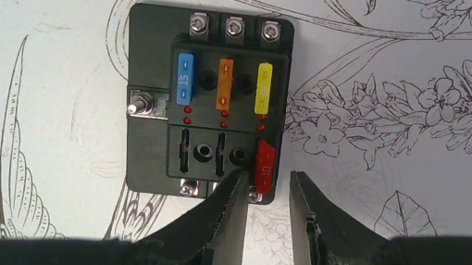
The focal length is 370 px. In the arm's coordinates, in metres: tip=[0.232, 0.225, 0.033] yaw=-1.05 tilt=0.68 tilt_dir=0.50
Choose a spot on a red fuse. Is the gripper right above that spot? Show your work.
Red fuse: pixel (266, 151)
Spot straight below the gripper: (260, 177)
Offset right in the image ≈ 0.002 m
Offset up in the image ≈ 0.012 m
Image right, in the arm's axes = (cos(yaw), sin(yaw)) = (cos(-1.05), sin(-1.05)) = (0.498, -0.867)
Image up, in the arm's axes = (-sin(yaw), cos(yaw)) = (0.867, 0.498)
Move = offset right × image right + offset up × image up = 0.002 × (0.498, -0.867) + 0.012 × (0.867, 0.498) = (0.011, 0.004) m
Goal = tip + move = (0.232, 0.225) + (0.011, 0.004) = (0.243, 0.229) m
Distance to move = √(0.011² + 0.004²) = 0.012 m
Lined up (within 0.02 m)? 0.012 < 0.02, so yes
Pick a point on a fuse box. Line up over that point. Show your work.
Fuse box: pixel (208, 80)
Spot straight below the gripper: (260, 177)
Offset right in the image ≈ -0.021 m
Offset up in the image ≈ 0.041 m
Image right, in the arm's axes = (cos(yaw), sin(yaw)) = (cos(-1.05), sin(-1.05)) = (0.498, -0.867)
Image up, in the arm's axes = (-sin(yaw), cos(yaw)) = (0.867, 0.498)
Move = offset right × image right + offset up × image up = -0.021 × (0.498, -0.867) + 0.041 × (0.867, 0.498) = (0.025, 0.039) m
Goal = tip + move = (0.232, 0.225) + (0.025, 0.039) = (0.257, 0.264) m
Distance to move = √(0.025² + 0.039²) = 0.046 m
Lined up to begin with (within 0.02 m)? 0.046 ≥ 0.02, so no
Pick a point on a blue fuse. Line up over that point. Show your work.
Blue fuse: pixel (185, 58)
Spot straight below the gripper: (260, 177)
Offset right in the image ≈ -0.027 m
Offset up in the image ≈ 0.049 m
Image right, in the arm's axes = (cos(yaw), sin(yaw)) = (cos(-1.05), sin(-1.05)) = (0.498, -0.867)
Image up, in the arm's axes = (-sin(yaw), cos(yaw)) = (0.867, 0.498)
Move = offset right × image right + offset up × image up = -0.027 × (0.498, -0.867) + 0.049 × (0.867, 0.498) = (0.029, 0.048) m
Goal = tip + move = (0.232, 0.225) + (0.029, 0.048) = (0.261, 0.273) m
Distance to move = √(0.029² + 0.048²) = 0.056 m
Lined up to begin with (within 0.02 m)? 0.056 ≥ 0.02, so no
